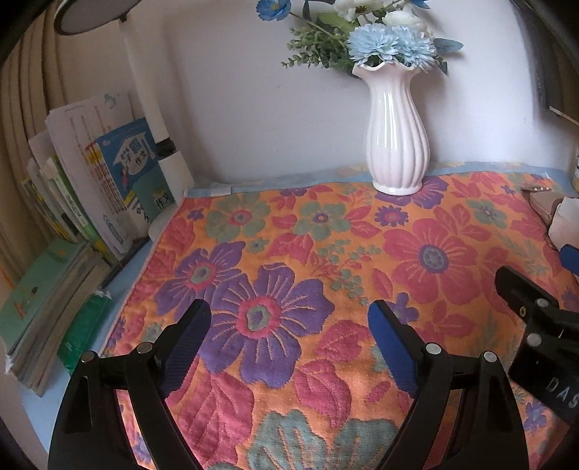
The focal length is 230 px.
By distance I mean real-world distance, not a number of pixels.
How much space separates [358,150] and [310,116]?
3.92 inches

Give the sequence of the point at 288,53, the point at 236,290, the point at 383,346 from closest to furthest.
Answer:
the point at 383,346
the point at 236,290
the point at 288,53

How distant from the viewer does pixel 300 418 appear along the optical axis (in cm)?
10.1

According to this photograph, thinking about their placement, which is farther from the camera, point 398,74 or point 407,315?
point 398,74

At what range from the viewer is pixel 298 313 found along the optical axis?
168 mm

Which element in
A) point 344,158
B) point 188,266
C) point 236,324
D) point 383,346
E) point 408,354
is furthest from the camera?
point 344,158

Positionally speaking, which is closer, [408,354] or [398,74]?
[408,354]

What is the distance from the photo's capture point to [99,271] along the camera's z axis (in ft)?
0.92

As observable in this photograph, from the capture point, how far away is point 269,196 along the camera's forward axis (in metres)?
0.33

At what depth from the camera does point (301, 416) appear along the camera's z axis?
0.10m

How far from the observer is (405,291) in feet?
0.52

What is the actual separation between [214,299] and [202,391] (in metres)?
0.09

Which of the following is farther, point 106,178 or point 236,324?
point 106,178

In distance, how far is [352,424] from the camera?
92 mm

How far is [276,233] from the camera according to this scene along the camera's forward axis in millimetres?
259

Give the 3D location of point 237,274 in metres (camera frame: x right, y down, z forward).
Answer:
(-0.052, 0.039, 0.218)

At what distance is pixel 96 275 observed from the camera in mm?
273

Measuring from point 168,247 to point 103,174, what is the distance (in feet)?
0.61

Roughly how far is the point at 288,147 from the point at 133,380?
389 millimetres

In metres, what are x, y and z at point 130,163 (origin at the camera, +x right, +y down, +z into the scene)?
(-0.286, -0.131, 0.314)

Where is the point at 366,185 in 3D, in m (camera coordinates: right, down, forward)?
(0.110, -0.071, 0.301)

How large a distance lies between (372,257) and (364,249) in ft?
0.05

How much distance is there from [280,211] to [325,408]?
235 millimetres
